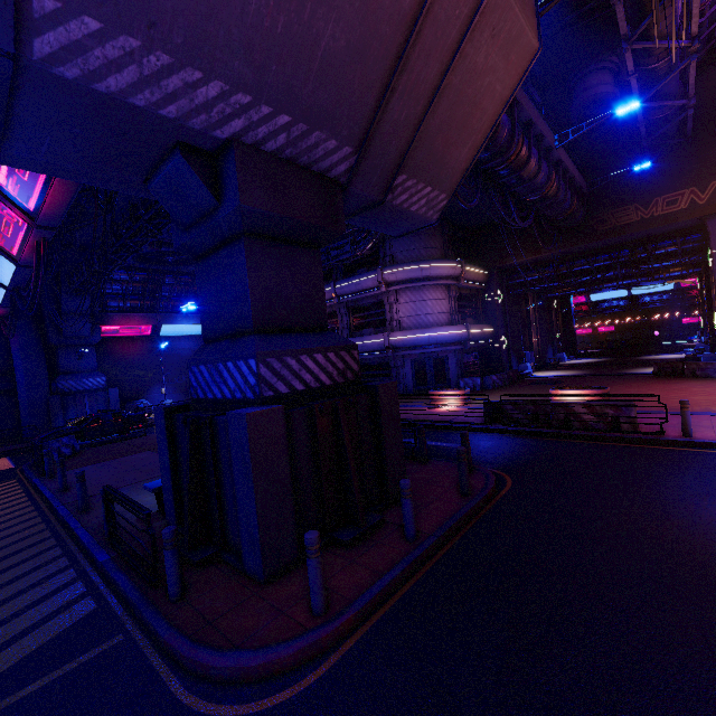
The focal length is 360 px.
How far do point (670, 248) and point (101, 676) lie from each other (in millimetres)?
34049

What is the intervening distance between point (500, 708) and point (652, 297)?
210ft

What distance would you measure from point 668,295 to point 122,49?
6482 cm

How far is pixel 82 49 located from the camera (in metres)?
4.56

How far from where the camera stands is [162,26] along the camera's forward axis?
4859 millimetres

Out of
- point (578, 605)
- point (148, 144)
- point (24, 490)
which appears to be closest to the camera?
point (578, 605)

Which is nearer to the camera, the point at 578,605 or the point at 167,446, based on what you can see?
the point at 578,605

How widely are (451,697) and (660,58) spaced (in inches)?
873

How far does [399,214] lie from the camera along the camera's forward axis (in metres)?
10.6

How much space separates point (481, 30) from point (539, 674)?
37.5ft

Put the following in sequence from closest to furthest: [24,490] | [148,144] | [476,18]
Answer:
[148,144] < [476,18] < [24,490]

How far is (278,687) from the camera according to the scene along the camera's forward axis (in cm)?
402

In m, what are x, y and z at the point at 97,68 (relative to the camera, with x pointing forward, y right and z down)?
(4.75, -3.45, -3.84)

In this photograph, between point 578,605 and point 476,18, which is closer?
point 578,605

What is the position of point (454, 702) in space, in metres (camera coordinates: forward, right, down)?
(3.65, 0.99, 3.51)

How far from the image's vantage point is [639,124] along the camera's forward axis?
19.0 meters

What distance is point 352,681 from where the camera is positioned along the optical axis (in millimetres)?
3990

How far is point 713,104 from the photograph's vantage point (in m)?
20.4

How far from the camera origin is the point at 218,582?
5.78m

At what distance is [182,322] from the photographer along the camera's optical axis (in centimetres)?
3341

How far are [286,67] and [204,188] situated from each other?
8.18 feet

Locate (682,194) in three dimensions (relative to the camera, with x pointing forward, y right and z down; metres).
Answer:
(21.30, 19.33, -9.75)

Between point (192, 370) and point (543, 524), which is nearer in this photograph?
point (543, 524)
